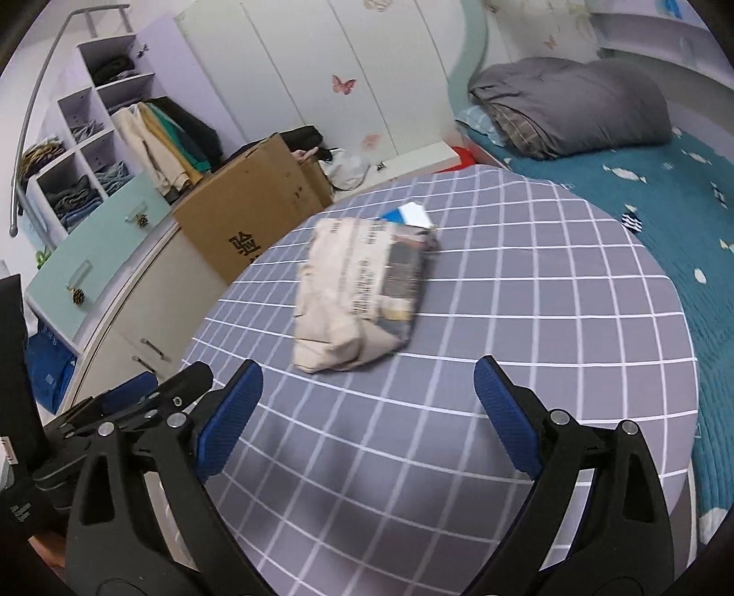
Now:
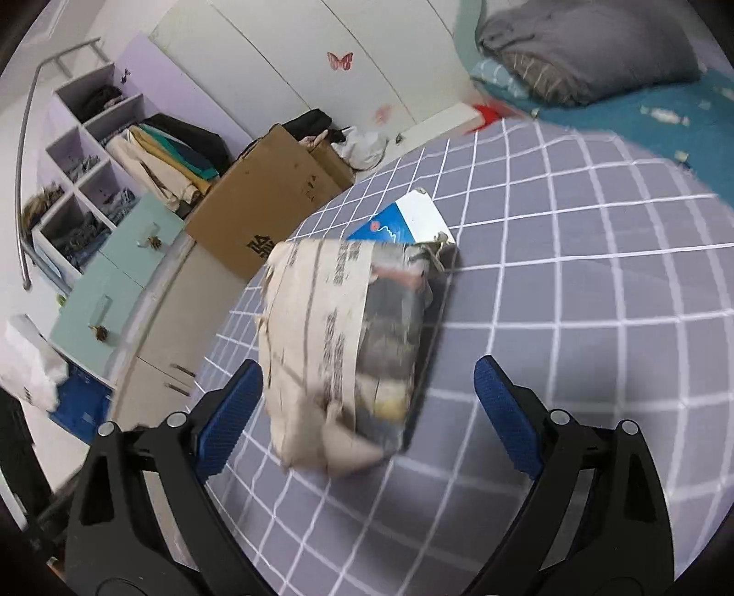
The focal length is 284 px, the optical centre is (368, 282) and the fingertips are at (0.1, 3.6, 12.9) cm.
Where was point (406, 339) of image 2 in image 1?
[410, 278]
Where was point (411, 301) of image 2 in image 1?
[416, 256]
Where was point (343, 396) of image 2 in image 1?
[368, 308]
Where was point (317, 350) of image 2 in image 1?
[352, 282]
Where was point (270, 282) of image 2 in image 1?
[314, 242]
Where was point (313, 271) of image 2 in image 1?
[350, 236]
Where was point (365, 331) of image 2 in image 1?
[386, 271]
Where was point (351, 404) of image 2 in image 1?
[374, 313]
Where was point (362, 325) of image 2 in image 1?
[384, 268]
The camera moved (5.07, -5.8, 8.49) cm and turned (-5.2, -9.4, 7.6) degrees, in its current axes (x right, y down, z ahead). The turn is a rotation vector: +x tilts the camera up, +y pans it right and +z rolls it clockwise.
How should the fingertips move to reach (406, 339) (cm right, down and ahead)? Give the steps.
In image 1: (410, 278)
Lens distortion: small
Without the rotation = (410, 278) rotated by (5.2, 9.4, -7.6) degrees = (457, 242)
Disparity in y = 242 − 339 = -97 px
Pixels from centre = 242 − 282 = -40 px
Depth = (focal length × move down − pixels from centre × move ahead) / disparity = (284 × (-5.8) − (-40) × 8.49) / (-97) = (-1647.2 − (-339.6)) / (-97) = -1307.6 / (-97) = 13.5 cm
Right of the camera = (x − centre x) × depth / focal length = (406 − 368) × 13.5 / 284 = 1.8 cm
Down from the camera = (y − centre y) × depth / focal length = (339 − 282) × 13.5 / 284 = 2.7 cm
From the fingertips = (right, down, depth) − fingertips = (1.8, 2.7, 13.5) − (0.1, 3.6, 12.9) = (1.7, -0.9, 0.6) cm
Between the fingers? maybe
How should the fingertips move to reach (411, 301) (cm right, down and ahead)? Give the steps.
In image 1: (416, 256)
Lens distortion: small
Without the rotation = (416, 256) rotated by (5.2, 9.4, -7.6) degrees = (461, 218)
Disparity in y = 218 − 301 = -83 px
Pixels from centre = 218 − 282 = -64 px
Depth = (focal length × move down − pixels from centre × move ahead) / disparity = (284 × (-5.8) − (-64) × 8.49) / (-83) = (-1647.2 − (-543.36)) / (-83) = -1103.84 / (-83) = 13.3 cm
Right of the camera = (x − centre x) × depth / focal length = (411 − 368) × 13.3 / 284 = 2.0 cm
Down from the camera = (y − centre y) × depth / focal length = (301 − 282) × 13.3 / 284 = 0.9 cm
From the fingertips = (right, down, depth) − fingertips = (2.0, 0.9, 13.3) − (0.1, 3.6, 12.9) = (1.9, -2.7, 0.4) cm
Between the fingers? no
